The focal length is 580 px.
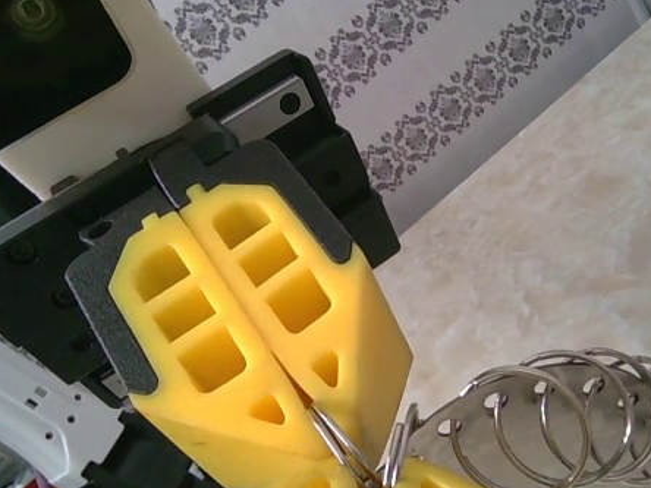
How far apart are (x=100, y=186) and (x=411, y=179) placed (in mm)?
668

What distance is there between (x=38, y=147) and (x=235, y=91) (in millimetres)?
49

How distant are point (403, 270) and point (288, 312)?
57.0cm

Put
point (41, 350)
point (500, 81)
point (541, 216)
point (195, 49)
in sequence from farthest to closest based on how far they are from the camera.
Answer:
point (500, 81)
point (195, 49)
point (541, 216)
point (41, 350)

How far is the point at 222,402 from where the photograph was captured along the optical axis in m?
0.101

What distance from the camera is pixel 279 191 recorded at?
0.408ft

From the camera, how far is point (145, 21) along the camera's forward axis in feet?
0.431

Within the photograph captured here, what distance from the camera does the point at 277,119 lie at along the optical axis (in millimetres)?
161

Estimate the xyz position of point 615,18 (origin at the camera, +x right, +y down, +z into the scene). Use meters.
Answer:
(0.392, -0.306, 0.761)

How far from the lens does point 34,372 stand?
1.456 feet

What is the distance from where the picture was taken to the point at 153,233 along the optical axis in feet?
0.409

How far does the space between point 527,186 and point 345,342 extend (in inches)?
22.21

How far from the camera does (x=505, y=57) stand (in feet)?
2.477

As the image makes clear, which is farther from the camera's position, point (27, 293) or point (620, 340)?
point (620, 340)

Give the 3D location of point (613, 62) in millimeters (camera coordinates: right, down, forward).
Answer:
(358, -226, 697)

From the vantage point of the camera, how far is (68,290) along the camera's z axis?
0.476 feet

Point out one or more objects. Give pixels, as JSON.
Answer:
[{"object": "keyring", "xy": [623, 421]}]
